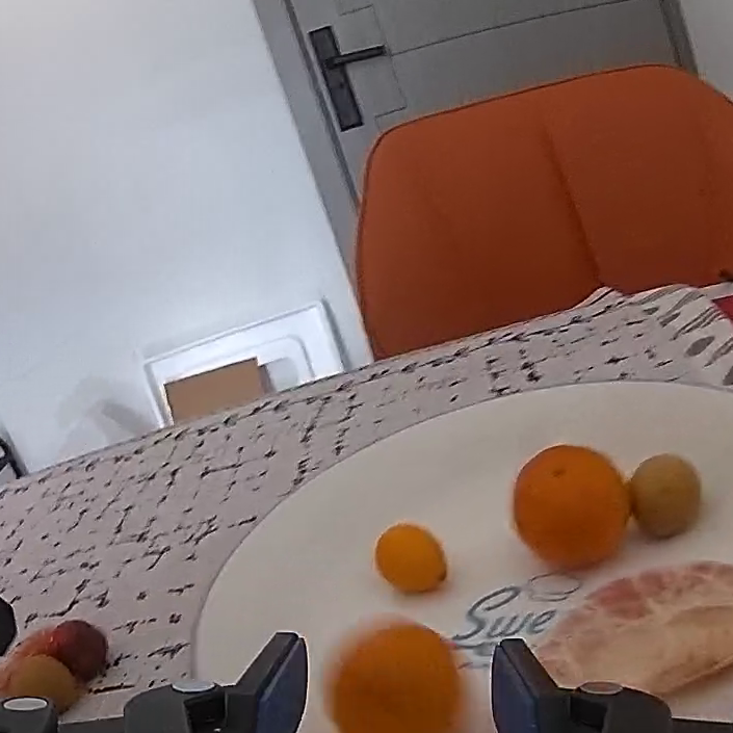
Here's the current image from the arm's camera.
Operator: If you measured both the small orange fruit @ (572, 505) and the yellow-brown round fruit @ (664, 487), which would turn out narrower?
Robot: The yellow-brown round fruit.
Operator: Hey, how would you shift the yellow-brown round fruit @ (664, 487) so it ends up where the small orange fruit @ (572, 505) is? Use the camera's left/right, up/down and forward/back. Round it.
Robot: 3cm to the left, 1cm down, 0cm back.
